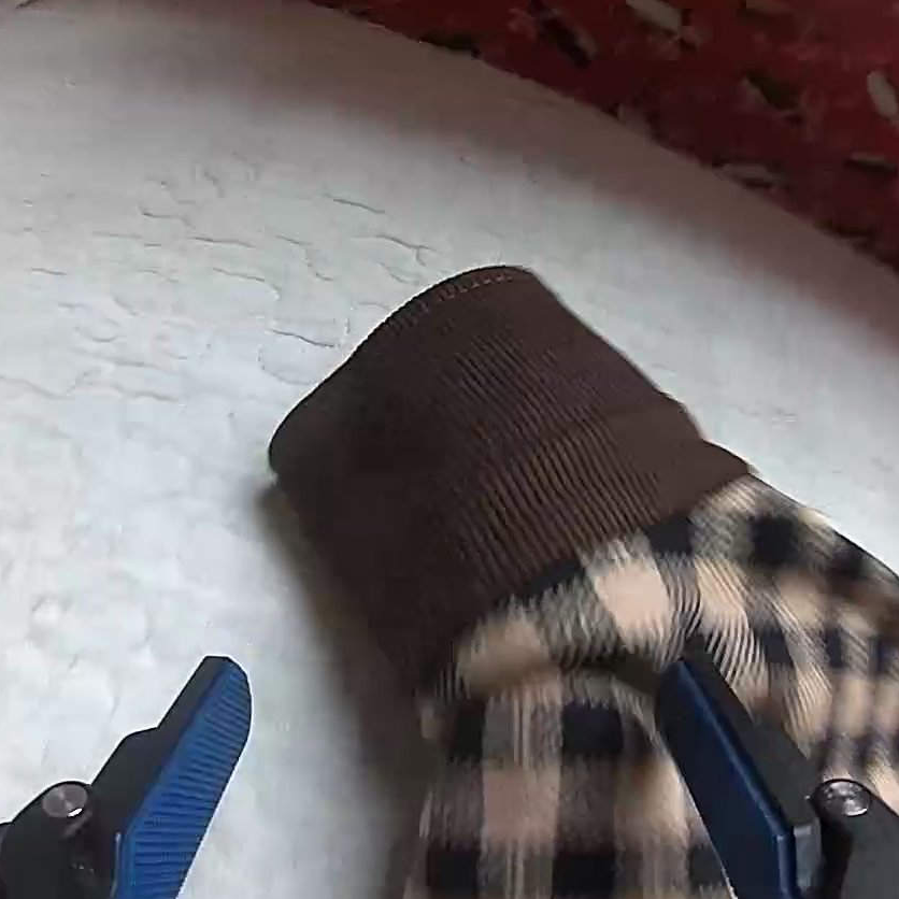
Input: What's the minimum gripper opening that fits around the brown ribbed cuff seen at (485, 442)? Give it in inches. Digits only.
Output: 3.5
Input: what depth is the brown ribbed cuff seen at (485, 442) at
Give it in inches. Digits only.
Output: 5.6
